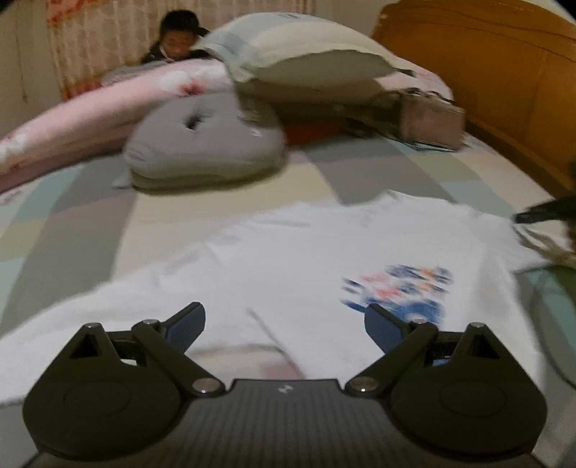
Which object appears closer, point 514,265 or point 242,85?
point 514,265

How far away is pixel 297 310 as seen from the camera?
0.28 meters

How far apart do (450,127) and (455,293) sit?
561 millimetres

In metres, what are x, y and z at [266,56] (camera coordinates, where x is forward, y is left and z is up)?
(0.408, 0.033, 0.342)

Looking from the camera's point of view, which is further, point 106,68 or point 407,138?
point 106,68

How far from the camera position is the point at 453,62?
0.77m

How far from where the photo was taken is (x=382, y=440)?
0.04 m

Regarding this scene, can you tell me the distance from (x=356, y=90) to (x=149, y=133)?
1.779ft

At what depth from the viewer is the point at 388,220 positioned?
38.0 centimetres

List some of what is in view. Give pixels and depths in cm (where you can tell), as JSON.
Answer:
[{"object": "pink quilt", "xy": [90, 111], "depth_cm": 50.9}, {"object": "person", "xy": [176, 36], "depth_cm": 81.6}, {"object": "white T-shirt", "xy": [288, 259], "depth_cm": 32.9}, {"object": "wooden headboard", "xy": [486, 72]}, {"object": "grey cushion", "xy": [205, 144], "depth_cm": 43.2}]

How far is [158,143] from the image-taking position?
1.379 feet

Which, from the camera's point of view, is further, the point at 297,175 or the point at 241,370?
the point at 297,175

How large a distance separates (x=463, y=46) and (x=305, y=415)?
1281 millimetres

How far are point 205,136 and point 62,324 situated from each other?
382mm

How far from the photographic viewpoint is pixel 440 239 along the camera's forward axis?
0.35 metres

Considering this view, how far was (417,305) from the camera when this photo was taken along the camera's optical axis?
0.889ft

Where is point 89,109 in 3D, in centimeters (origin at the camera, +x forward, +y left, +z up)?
(50.8, 52.0, 35.3)

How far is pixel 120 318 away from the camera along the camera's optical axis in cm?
25.9
